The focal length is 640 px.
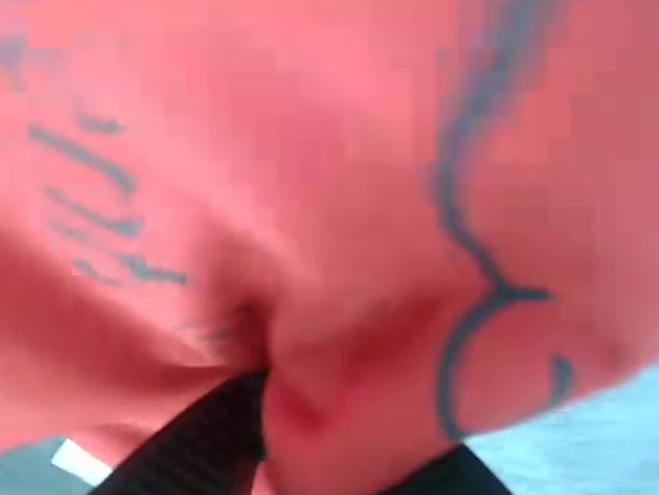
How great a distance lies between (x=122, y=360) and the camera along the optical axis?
128 millimetres

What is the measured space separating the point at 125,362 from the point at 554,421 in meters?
0.089

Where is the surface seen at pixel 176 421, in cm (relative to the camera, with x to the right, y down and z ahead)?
(-2.5, 2.9, 10.6)

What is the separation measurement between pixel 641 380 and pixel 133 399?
9.8cm

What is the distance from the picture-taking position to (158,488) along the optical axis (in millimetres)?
92

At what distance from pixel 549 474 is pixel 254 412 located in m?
0.084

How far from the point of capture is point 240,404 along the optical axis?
0.372 ft

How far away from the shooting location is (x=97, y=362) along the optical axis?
0.417 ft

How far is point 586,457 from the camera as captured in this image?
0.475ft

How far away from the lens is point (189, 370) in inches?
5.14

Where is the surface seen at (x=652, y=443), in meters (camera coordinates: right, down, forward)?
(0.071, 0.043, 0.136)

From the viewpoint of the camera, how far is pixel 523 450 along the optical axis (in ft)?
0.473

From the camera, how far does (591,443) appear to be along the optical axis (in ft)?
0.453

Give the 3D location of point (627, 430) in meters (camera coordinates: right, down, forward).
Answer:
(0.063, 0.039, 0.132)

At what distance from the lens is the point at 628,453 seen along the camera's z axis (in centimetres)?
14.1
